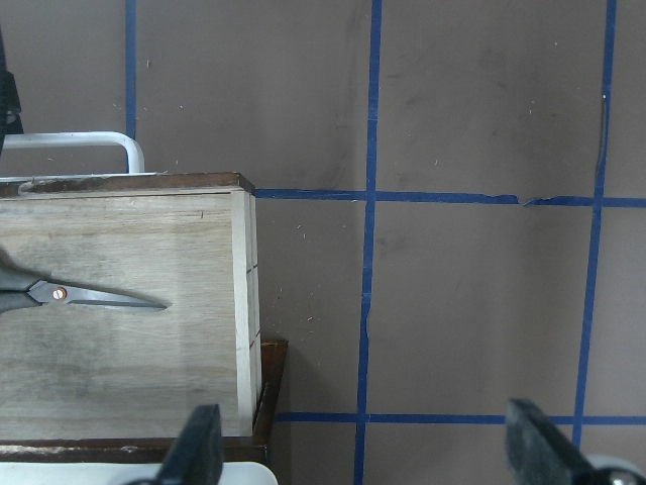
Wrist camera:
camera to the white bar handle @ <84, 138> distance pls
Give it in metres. 0.325
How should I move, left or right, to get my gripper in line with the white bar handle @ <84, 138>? left
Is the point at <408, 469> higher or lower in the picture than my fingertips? lower
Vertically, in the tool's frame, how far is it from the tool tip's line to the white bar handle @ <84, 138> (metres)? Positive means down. -0.113
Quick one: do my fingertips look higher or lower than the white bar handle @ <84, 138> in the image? lower
